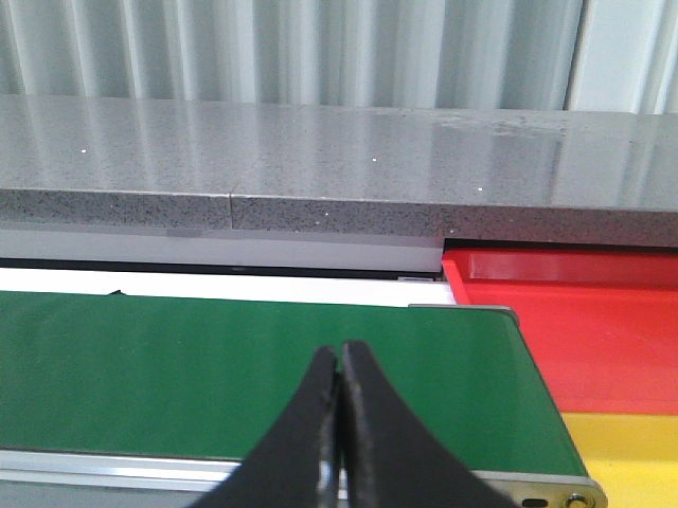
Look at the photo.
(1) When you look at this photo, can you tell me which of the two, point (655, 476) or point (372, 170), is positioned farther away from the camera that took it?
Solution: Point (372, 170).
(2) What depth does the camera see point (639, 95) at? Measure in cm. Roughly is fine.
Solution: 93 cm.
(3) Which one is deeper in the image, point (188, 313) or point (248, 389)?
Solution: Point (188, 313).
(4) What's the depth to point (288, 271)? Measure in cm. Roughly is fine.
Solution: 58 cm.
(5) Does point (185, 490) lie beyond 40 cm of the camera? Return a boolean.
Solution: False
